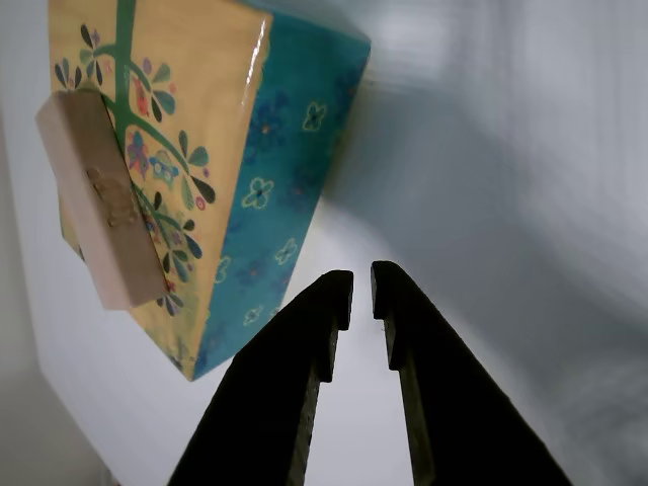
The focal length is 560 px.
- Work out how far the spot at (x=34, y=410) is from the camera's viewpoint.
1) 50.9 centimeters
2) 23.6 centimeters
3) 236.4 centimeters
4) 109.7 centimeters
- 1) 50.9 centimeters
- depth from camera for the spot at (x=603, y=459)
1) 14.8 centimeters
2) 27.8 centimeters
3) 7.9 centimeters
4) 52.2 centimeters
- 1) 14.8 centimeters
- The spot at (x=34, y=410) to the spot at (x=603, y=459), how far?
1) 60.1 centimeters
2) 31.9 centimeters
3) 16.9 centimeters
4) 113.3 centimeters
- 1) 60.1 centimeters
